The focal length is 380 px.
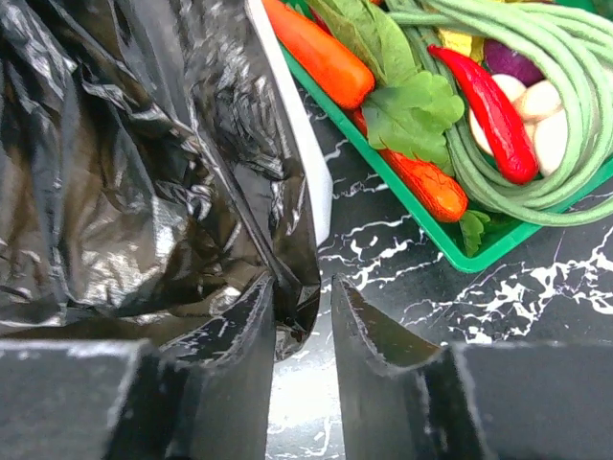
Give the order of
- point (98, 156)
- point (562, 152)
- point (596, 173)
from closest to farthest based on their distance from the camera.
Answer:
point (98, 156) < point (596, 173) < point (562, 152)

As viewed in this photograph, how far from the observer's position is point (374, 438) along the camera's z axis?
0.217 ft

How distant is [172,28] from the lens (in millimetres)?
147

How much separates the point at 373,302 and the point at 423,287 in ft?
0.176

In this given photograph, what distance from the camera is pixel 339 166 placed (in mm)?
424

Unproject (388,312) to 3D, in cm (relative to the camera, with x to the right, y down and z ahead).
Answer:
(8.0, 8.1, 38.5)

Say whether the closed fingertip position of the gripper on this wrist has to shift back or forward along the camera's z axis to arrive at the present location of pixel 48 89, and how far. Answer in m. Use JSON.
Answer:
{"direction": "forward", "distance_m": 0.019}

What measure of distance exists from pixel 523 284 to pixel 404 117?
0.636 ft

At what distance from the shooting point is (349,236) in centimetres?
40.9

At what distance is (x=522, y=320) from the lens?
34.9 cm

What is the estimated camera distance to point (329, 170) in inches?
16.74

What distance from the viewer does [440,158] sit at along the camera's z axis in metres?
0.349

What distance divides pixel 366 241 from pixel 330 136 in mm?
130

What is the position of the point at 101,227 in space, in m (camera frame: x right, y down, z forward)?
(-0.091, -0.003, 0.162)

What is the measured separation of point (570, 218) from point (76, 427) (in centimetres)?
33.2

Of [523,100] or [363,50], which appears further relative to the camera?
[363,50]

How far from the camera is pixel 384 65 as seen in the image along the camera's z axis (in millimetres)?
354

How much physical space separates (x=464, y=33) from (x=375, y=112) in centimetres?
11.0

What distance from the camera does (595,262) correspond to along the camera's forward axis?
340mm

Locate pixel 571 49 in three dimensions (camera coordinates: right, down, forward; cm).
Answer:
(20.0, -14.2, 28.5)

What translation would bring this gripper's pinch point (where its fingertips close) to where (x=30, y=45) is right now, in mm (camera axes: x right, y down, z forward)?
(-126, -105, 20)

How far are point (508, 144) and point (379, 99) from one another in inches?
4.78

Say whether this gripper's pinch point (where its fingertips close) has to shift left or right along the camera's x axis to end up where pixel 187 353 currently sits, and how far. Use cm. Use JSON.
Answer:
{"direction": "left", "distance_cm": 2.2}

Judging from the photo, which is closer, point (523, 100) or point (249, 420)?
point (249, 420)

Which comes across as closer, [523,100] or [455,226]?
[523,100]

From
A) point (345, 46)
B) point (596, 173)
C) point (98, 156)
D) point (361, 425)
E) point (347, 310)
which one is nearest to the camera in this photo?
point (361, 425)

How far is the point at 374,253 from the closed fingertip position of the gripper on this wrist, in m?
0.259
